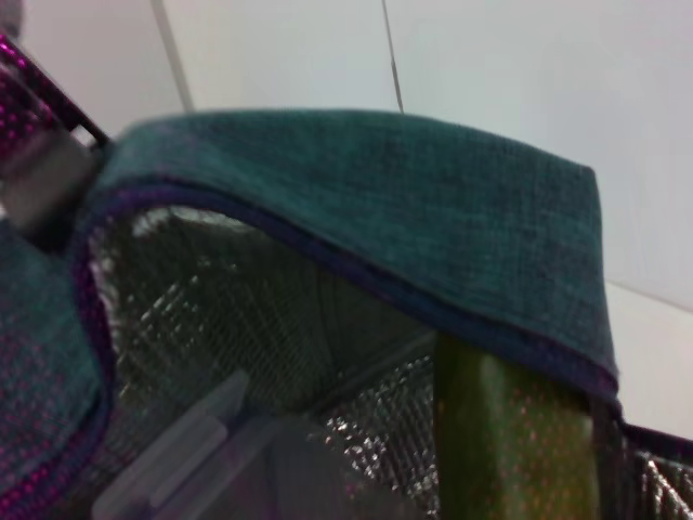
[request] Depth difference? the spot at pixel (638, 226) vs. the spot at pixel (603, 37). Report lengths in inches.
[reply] 2.2 inches
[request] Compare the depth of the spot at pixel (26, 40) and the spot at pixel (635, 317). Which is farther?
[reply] the spot at pixel (26, 40)
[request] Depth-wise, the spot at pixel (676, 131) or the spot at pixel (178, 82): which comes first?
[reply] the spot at pixel (676, 131)
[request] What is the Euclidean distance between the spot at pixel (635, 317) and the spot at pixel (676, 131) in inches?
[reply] 6.4 inches
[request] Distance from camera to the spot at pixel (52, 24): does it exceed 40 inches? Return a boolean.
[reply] true
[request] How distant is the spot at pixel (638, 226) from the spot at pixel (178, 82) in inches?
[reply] 46.2 inches
